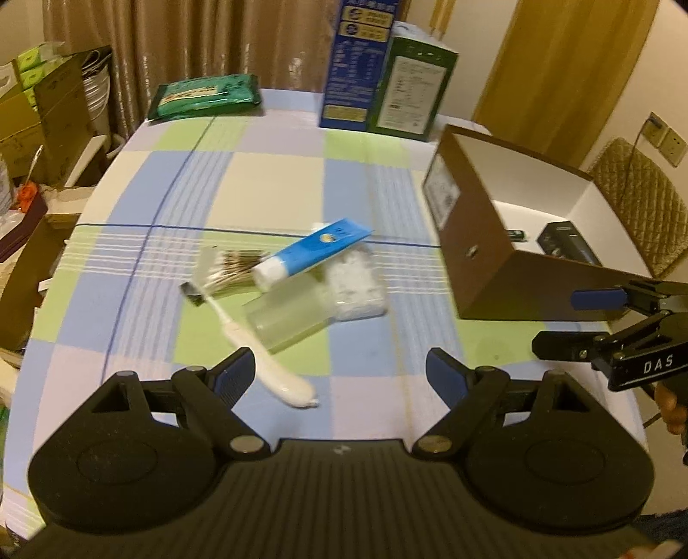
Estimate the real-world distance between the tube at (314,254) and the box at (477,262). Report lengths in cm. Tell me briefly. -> approx 16.8 centimetres
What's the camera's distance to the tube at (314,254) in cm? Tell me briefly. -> The depth is 30.9 centimetres.
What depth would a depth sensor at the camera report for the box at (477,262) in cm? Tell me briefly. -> 31.1 centimetres, roughly.
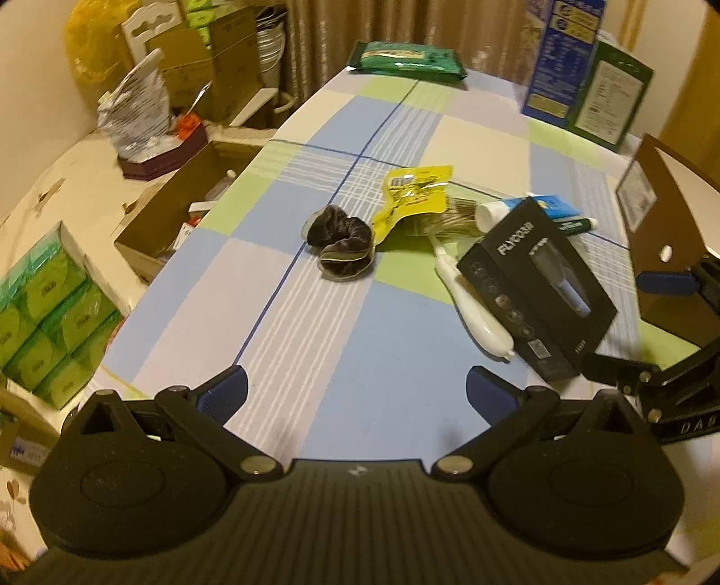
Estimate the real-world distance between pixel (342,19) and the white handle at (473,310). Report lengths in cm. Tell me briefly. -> approx 157.9 centimetres
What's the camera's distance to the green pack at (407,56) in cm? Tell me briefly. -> The depth is 50.7 centimetres.
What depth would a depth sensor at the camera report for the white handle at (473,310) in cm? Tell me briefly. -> 25.1 centimetres, roughly.
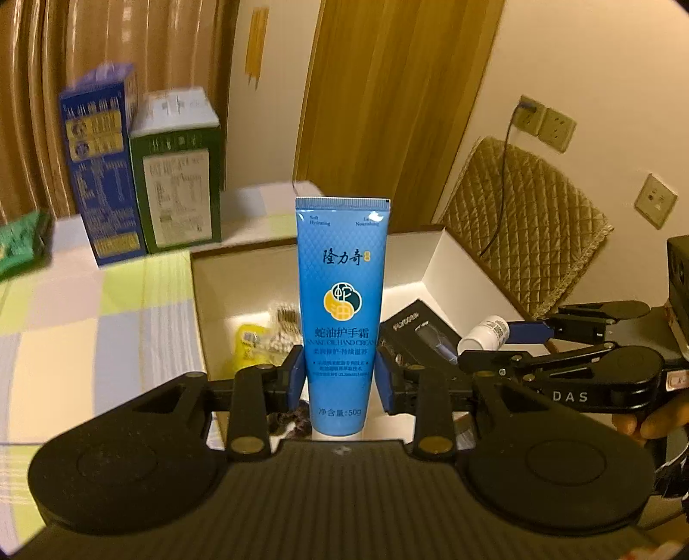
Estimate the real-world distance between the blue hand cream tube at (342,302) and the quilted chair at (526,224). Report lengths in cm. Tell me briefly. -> approx 70.4 centimetres
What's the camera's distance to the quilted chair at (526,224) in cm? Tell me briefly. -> The depth is 66.2 centimetres.
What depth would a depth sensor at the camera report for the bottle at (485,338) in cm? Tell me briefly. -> 21.4 centimetres, roughly.
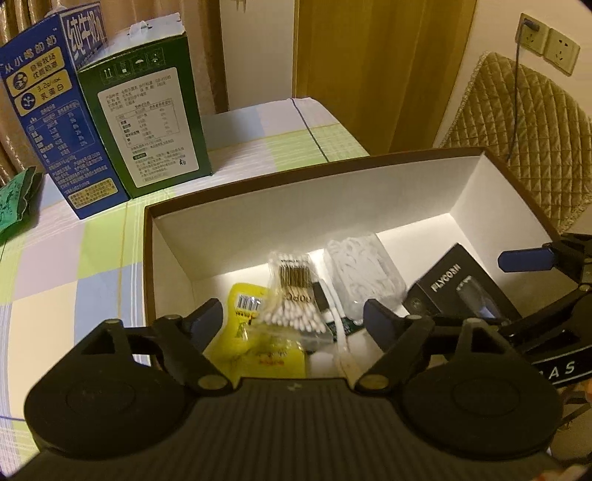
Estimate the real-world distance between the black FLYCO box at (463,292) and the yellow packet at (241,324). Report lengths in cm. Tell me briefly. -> approx 20.5 centimetres
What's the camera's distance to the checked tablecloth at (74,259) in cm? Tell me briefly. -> The depth is 27.6 centimetres.
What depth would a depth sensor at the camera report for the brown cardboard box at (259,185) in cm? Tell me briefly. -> 19.7 centimetres, roughly.
